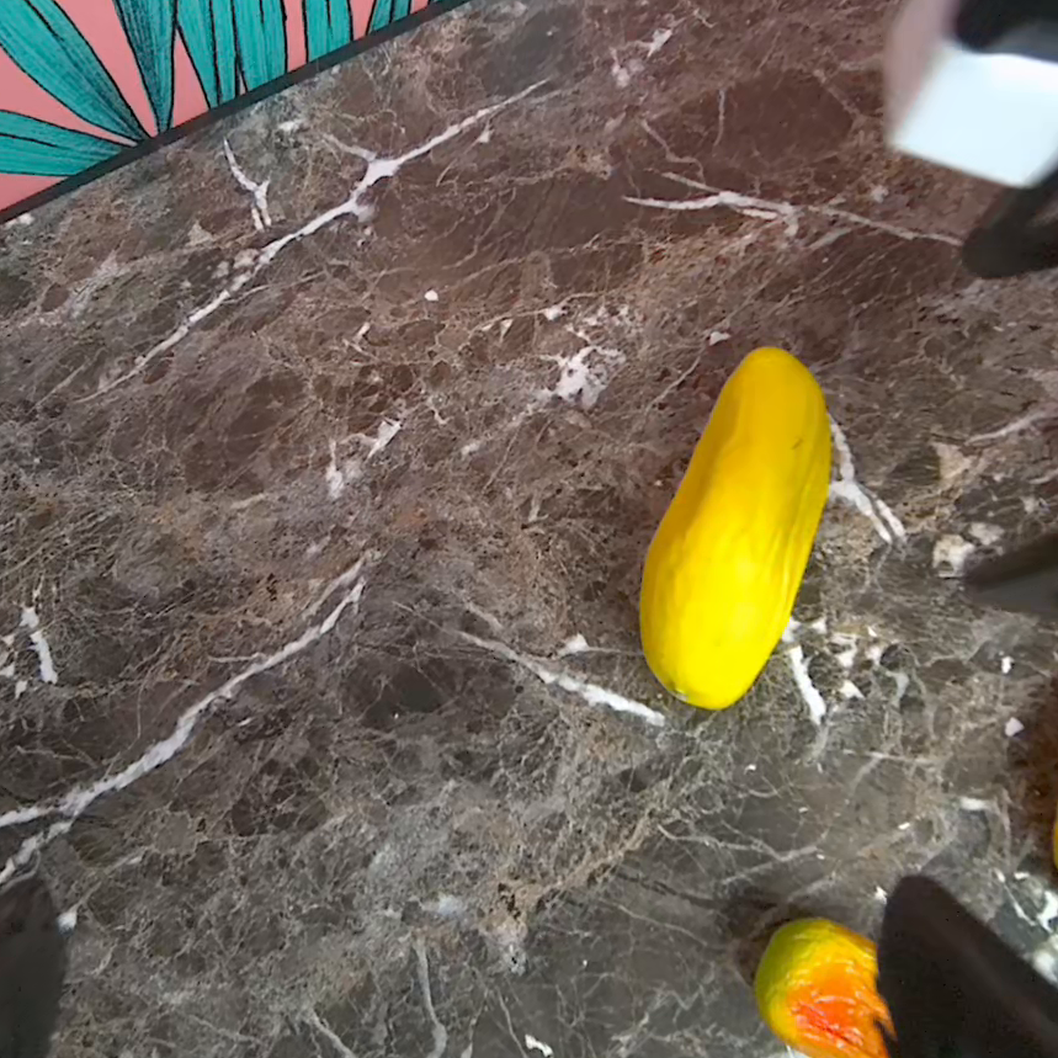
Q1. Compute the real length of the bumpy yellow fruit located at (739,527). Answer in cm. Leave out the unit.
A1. 11.4

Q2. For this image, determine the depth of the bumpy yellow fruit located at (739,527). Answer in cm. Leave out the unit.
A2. 27.5

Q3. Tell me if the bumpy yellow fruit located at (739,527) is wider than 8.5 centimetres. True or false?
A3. false

